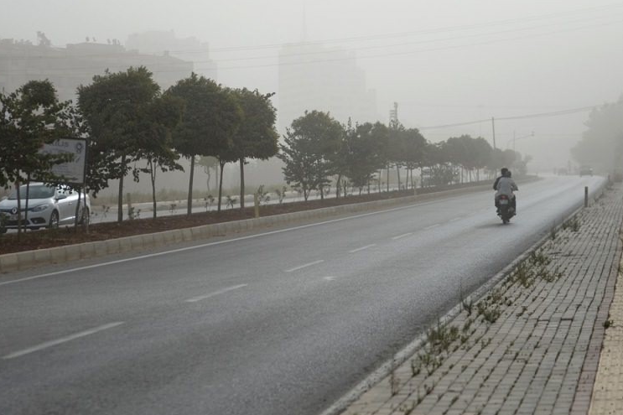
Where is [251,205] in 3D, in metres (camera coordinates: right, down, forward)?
(-3.01, -0.09, 43.62)

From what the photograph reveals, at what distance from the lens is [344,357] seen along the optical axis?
25.8ft

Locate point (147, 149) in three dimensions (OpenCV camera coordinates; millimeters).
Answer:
(-4384, -1551, 23016)

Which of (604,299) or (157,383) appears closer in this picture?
(157,383)

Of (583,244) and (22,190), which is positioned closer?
(583,244)

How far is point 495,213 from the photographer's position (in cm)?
3426

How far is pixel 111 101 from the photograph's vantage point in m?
22.7

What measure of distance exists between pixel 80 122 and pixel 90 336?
15.2 metres

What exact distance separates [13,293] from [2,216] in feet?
41.9

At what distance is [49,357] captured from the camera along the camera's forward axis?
297 inches

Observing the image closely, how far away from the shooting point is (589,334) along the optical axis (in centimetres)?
850

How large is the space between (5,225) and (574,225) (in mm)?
15977

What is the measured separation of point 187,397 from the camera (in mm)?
6221

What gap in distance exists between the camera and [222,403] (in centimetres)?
608

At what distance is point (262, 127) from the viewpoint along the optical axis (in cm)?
3310

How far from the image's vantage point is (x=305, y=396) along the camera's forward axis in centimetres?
639

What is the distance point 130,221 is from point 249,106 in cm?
946

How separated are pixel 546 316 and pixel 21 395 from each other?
19.3 feet

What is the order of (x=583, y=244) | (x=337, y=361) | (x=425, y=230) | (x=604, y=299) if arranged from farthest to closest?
(x=425, y=230) > (x=583, y=244) > (x=604, y=299) > (x=337, y=361)

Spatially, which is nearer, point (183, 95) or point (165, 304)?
point (165, 304)

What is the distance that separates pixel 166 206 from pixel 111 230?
891 inches

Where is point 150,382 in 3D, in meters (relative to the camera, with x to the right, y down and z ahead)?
(-1.24, 1.35, 6.66)

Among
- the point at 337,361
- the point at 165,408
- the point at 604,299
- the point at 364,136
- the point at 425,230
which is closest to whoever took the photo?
the point at 165,408
